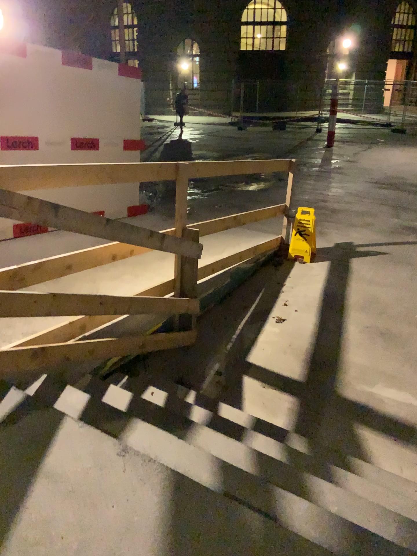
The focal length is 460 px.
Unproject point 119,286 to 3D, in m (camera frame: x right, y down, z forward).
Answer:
(-0.75, 0.13, 3.92)

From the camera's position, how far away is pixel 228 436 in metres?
2.41

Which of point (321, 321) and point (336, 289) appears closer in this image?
point (321, 321)

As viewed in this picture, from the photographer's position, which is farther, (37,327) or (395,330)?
(395,330)

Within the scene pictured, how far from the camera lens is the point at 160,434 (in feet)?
7.08

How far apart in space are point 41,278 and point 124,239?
2.18 ft

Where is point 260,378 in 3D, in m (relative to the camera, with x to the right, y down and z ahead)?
(0.41, 0.82, 3.58)

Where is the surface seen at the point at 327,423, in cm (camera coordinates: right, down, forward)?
(81, 102, 309)

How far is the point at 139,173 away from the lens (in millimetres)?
3131

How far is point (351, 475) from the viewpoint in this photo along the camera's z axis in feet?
7.70

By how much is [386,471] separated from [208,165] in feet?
8.95

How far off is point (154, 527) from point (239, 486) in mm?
455

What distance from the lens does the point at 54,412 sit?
202 centimetres

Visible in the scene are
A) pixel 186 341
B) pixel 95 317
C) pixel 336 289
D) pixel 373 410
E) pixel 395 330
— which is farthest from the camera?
pixel 336 289

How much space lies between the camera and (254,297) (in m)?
4.76

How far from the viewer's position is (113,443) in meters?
1.84

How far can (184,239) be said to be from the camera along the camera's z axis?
12.0 feet

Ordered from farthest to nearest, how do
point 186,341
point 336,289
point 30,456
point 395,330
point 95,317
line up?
1. point 336,289
2. point 395,330
3. point 186,341
4. point 95,317
5. point 30,456

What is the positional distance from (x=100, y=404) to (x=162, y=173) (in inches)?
68.7

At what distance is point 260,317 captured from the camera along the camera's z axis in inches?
175

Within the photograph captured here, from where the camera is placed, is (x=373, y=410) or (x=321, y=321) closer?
(x=373, y=410)

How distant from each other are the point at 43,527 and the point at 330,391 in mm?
2418

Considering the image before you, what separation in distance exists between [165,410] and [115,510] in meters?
1.05
